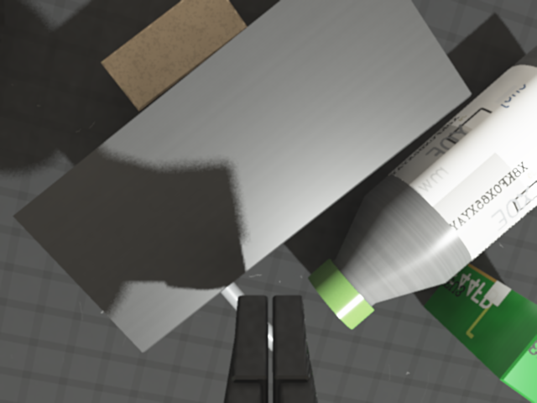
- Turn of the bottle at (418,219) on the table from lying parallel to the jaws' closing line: 41 deg
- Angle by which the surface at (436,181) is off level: 45 deg
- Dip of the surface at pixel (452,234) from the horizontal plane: 2 deg
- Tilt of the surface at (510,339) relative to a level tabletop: 90 deg
